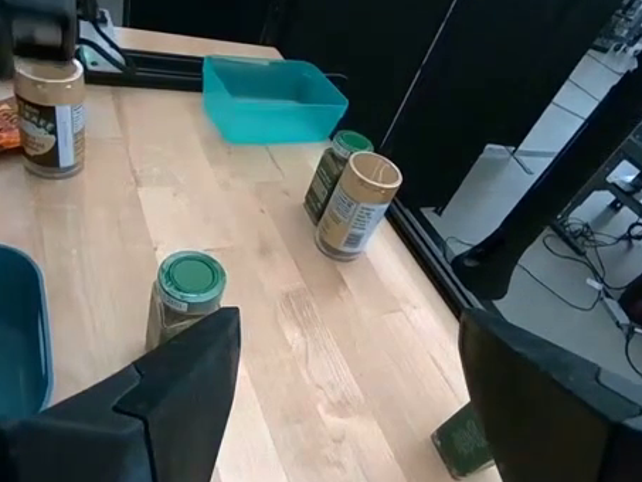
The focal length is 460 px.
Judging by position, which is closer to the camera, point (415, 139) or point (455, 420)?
point (455, 420)

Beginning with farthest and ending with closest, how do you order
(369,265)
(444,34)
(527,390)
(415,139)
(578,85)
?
(578,85) > (415,139) > (444,34) > (369,265) > (527,390)

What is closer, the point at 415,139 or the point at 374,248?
the point at 374,248

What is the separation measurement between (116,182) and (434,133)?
154.2 cm

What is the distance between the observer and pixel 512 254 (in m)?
1.821

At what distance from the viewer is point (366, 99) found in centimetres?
160.4

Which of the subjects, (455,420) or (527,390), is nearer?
(527,390)

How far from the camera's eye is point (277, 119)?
617mm

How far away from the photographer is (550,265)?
2294 millimetres

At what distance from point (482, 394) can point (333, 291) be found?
0.390 meters

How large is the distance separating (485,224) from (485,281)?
0.507 m

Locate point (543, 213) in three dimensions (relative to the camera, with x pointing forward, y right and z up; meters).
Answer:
(1.705, 0.814, 0.101)

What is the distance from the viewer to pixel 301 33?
137.1 centimetres

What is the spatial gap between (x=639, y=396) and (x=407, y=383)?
1.264 feet

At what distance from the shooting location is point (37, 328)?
0.324 meters

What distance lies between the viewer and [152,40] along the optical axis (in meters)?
0.737

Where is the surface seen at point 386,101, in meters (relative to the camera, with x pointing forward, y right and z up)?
(1.633, 0.229, 0.492)

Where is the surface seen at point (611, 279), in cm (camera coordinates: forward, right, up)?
(236.0, 147.1, -19.8)

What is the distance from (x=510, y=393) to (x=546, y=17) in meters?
1.874

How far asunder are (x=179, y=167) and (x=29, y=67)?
18.8 centimetres

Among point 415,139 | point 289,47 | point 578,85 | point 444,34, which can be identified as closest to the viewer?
point 289,47

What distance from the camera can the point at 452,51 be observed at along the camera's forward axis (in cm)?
156.5

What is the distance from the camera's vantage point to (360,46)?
145.3cm
